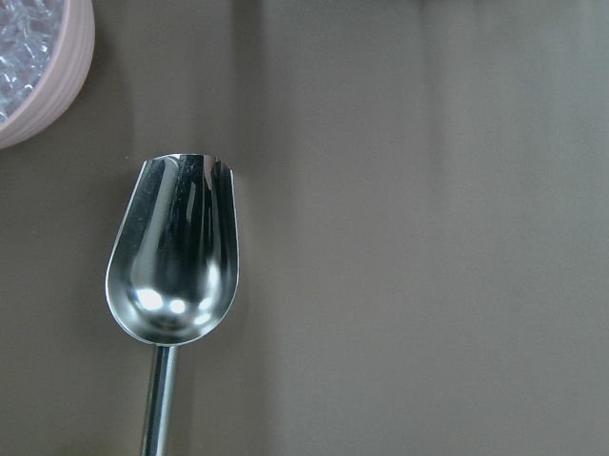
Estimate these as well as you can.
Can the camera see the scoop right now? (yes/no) Yes
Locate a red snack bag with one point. I can't answer that: there isn't a red snack bag in the photo.
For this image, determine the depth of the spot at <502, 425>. Seen from the camera, the spot at <502, 425> lies at a depth of 359 mm.
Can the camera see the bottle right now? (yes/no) No
